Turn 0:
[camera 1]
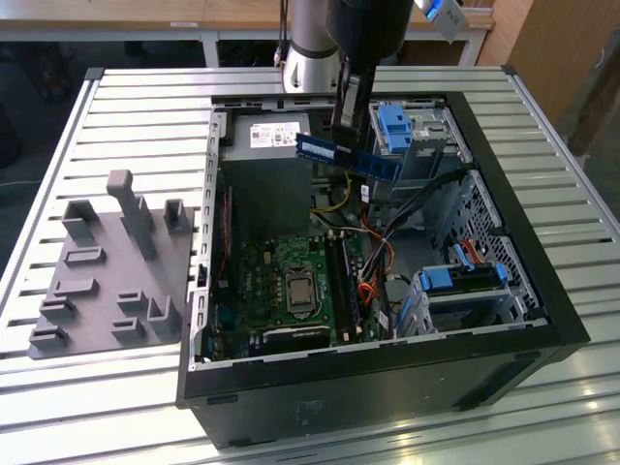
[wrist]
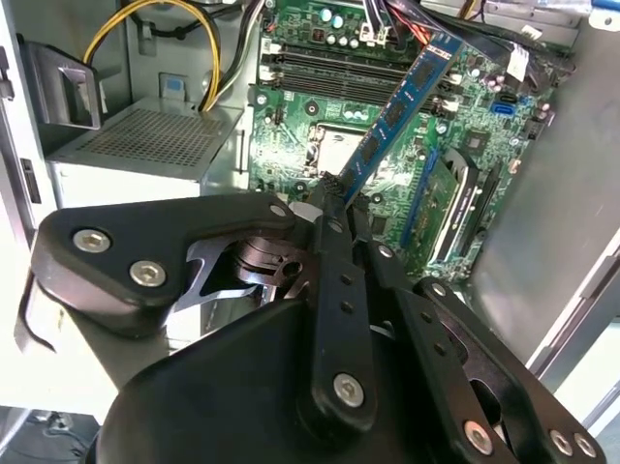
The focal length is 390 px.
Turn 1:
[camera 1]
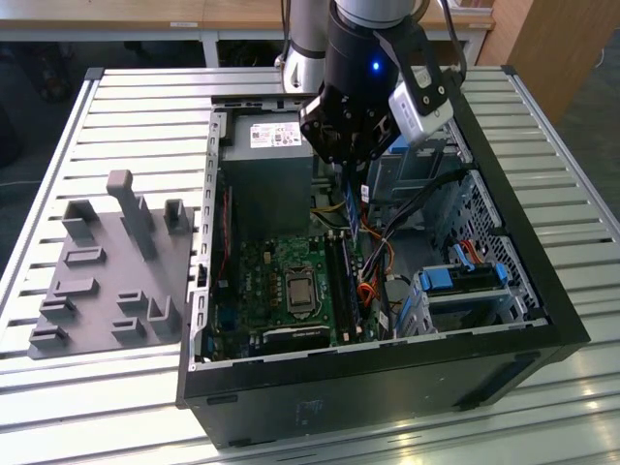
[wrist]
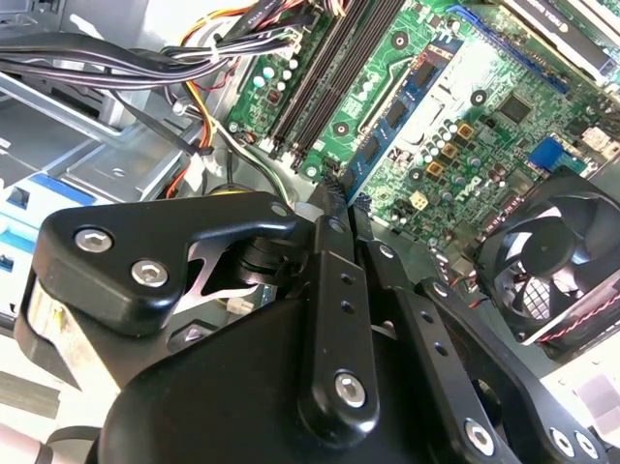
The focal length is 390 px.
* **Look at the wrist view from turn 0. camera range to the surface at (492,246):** 0.379 m
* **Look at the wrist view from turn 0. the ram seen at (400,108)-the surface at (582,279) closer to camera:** the ram seen at (400,108)
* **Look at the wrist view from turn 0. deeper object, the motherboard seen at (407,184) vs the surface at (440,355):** the motherboard seen at (407,184)
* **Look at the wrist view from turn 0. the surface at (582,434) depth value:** 0.083 m
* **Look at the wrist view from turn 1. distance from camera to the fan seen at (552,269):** 0.231 m
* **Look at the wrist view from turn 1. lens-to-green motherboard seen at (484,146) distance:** 0.307 m
